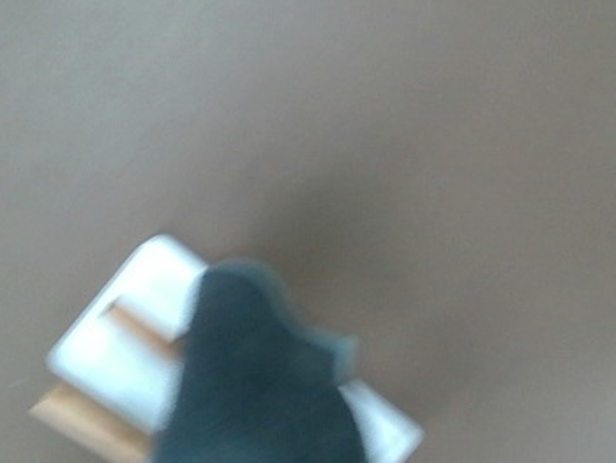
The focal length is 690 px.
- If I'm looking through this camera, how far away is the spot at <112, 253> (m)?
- Close to 0.432 m.
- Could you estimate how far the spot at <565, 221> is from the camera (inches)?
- I'd say 18.9 in.
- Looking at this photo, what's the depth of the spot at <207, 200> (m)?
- Its depth is about 0.436 m.
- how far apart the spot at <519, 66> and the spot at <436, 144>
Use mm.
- Around 76 mm, point to point.
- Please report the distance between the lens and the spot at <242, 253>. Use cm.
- It's about 44.6 cm away.
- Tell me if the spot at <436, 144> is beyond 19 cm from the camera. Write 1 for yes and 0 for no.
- 1
